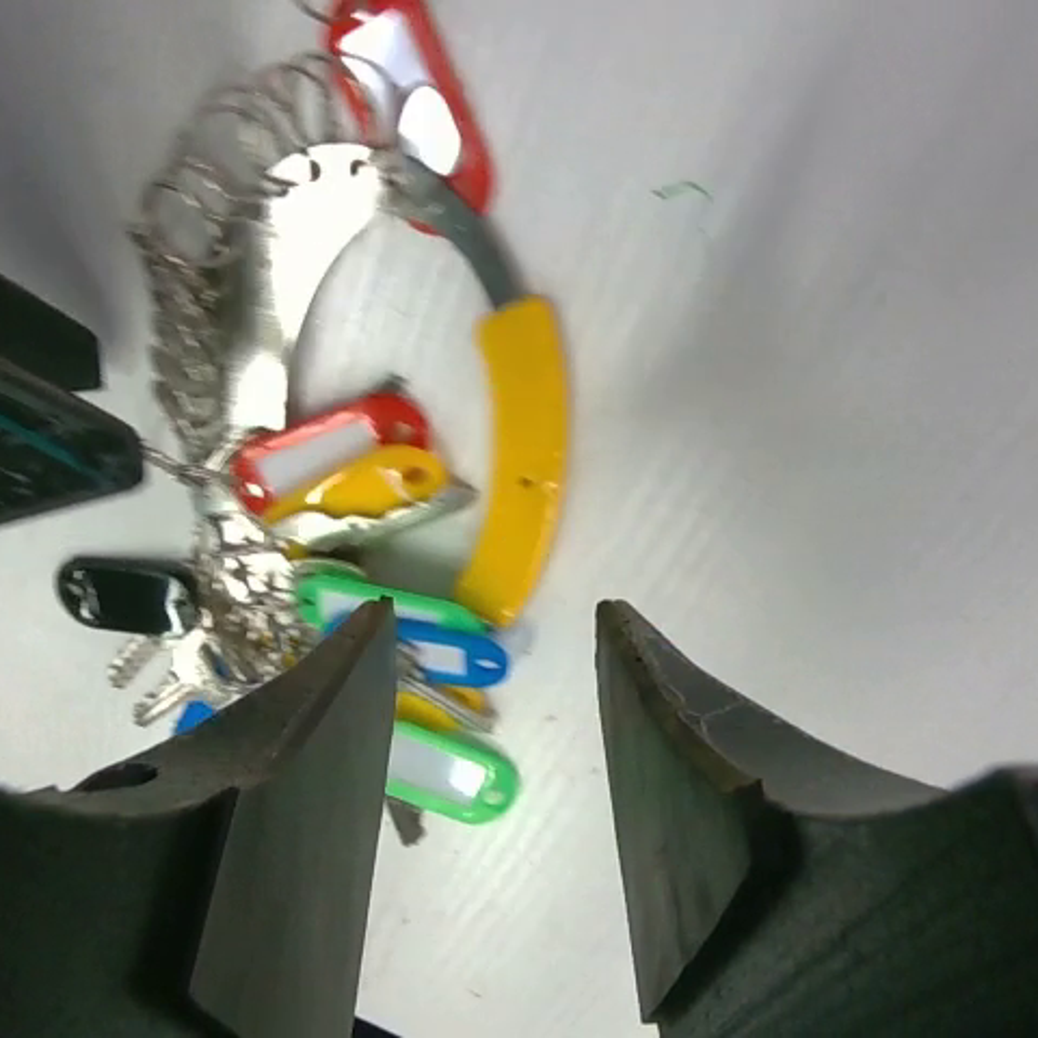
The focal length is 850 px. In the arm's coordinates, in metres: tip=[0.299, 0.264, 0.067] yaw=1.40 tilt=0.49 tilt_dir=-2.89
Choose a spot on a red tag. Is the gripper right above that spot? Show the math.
Red tag: pixel (277, 463)
Going straight down, the gripper lands at: (547, 497)
Gap right in the image ≈ -0.065 m
Gap up in the image ≈ 0.005 m
Image right, in the arm's axes = (cos(yaw), sin(yaw)) = (cos(1.40), sin(1.40)) = (0.170, 0.985)
Image up, in the arm's axes = (-sin(yaw), cos(yaw)) = (-0.985, 0.170)
Move = gap right * image right + gap up * image up = -0.065 * (0.170, 0.985) + 0.005 * (-0.985, 0.170) = (-0.016, -0.063) m
New position = tip + move = (0.299, 0.264) + (-0.016, -0.063) = (0.283, 0.201) m
Distance to move = sqrt((-0.016)^2 + (-0.063)^2) = 0.065 m
Lined up (within 0.02 m)? 0.065 >= 0.02, so no
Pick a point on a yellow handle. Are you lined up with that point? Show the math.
Yellow handle: pixel (517, 336)
Going straight down, the gripper lands at: (547, 497)
Gap right in the image ≈ -0.007 m
Gap up in the image ≈ 0.037 m
Image right, in the arm's axes = (cos(yaw), sin(yaw)) = (cos(1.40), sin(1.40)) = (0.170, 0.985)
Image up, in the arm's axes = (-sin(yaw), cos(yaw)) = (-0.985, 0.170)
Move = gap right * image right + gap up * image up = -0.007 * (0.170, 0.985) + 0.037 * (-0.985, 0.170) = (-0.038, -0.001) m
New position = tip + move = (0.299, 0.264) + (-0.038, -0.001) = (0.261, 0.263) m
Distance to move = sqrt((-0.038)^2 + (-0.001)^2) = 0.038 m
Lined up (within 0.02 m)? 0.038 >= 0.02, so no
